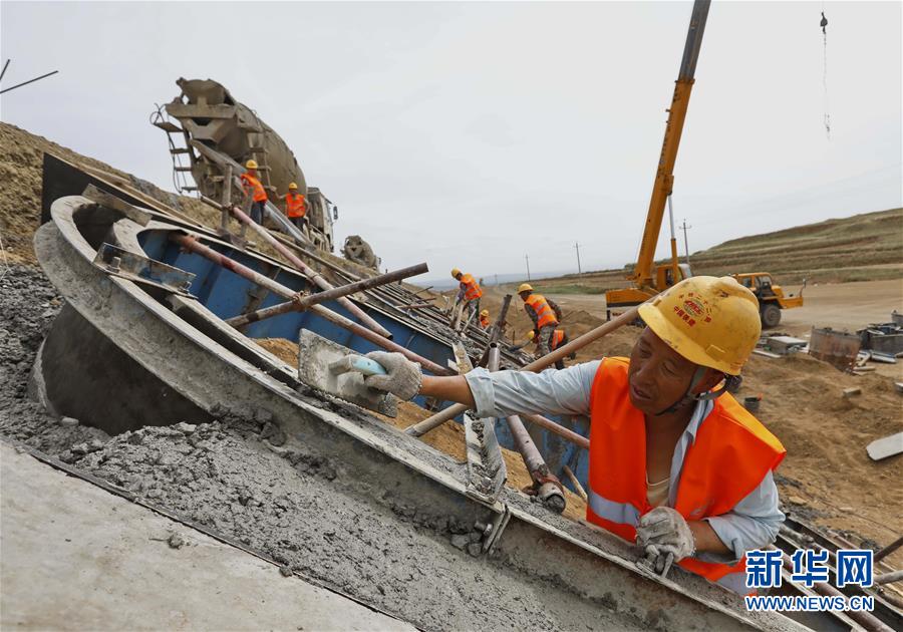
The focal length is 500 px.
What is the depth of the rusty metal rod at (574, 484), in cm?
398.4
